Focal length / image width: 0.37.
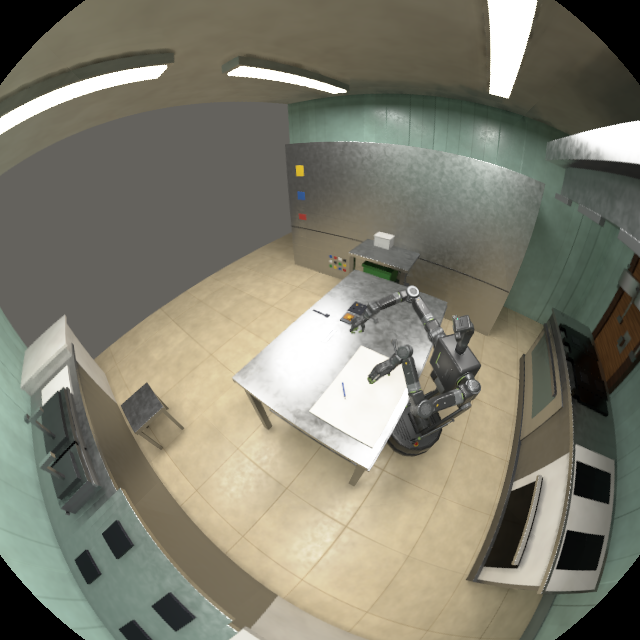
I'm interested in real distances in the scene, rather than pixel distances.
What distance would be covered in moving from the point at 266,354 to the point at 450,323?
8.971 ft

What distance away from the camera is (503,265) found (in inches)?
89.63

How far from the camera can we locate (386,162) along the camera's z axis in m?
2.45

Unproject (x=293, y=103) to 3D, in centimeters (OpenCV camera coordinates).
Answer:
(-52.7, -430.3, 336.1)

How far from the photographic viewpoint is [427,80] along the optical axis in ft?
5.19

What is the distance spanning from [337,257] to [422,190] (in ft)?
5.85

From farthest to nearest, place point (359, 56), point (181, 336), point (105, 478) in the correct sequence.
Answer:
point (181, 336) > point (359, 56) > point (105, 478)

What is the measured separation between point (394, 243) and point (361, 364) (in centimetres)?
217.4

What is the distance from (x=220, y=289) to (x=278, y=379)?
9.927 feet

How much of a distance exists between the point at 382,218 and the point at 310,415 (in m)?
2.69

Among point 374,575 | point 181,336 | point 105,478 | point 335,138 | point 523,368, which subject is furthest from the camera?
point 335,138

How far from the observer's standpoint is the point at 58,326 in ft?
5.38

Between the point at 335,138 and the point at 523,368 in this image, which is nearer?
the point at 523,368

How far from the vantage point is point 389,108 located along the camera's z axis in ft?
8.69

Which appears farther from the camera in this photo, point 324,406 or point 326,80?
point 326,80

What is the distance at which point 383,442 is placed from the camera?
1.16m

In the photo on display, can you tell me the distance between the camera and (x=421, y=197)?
2.48 m

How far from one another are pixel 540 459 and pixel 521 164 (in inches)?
143.72

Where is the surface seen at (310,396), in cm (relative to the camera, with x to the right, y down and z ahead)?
(-5.8, 46.7, 141.0)

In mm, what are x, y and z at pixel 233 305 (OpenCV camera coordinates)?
(-1363, -229, 3602)

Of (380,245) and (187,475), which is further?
(380,245)

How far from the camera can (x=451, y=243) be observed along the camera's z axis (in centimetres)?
258.2

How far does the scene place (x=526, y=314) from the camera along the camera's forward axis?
10.421 ft
